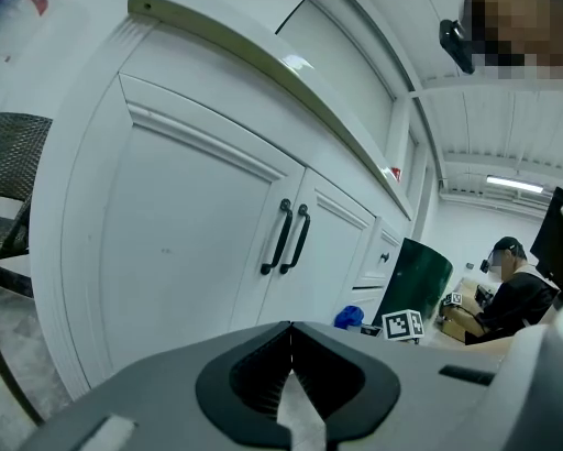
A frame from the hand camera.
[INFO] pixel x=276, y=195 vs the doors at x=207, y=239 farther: pixel x=276, y=195
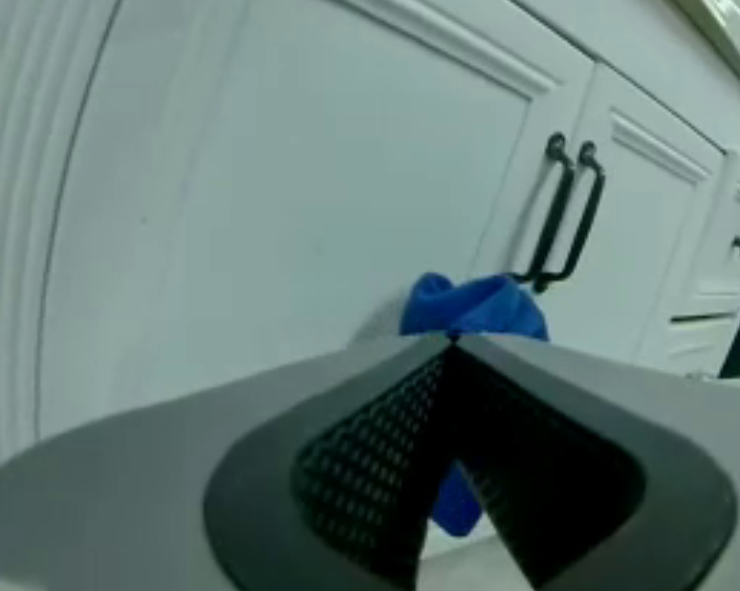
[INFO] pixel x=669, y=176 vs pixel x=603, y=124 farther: pixel x=669, y=176
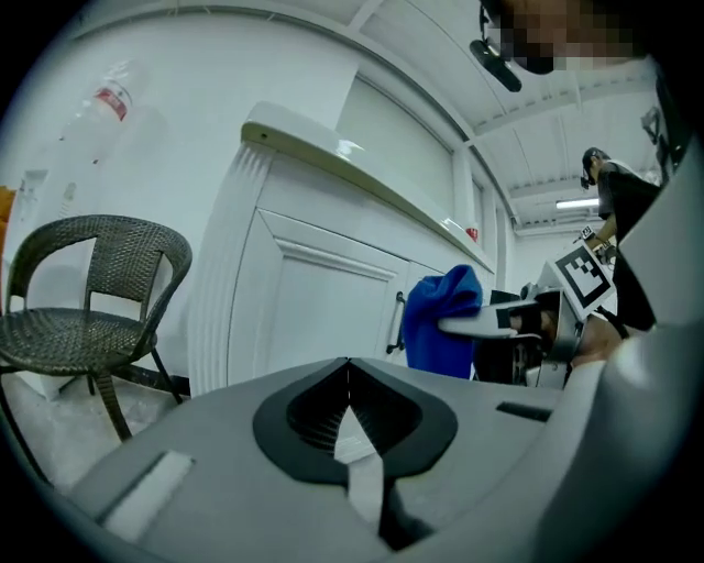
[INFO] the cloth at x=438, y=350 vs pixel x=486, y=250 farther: pixel x=486, y=250
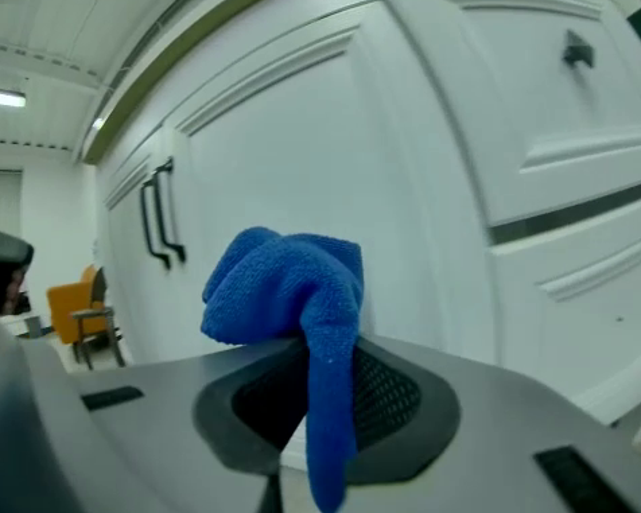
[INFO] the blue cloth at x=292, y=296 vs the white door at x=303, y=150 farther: white door
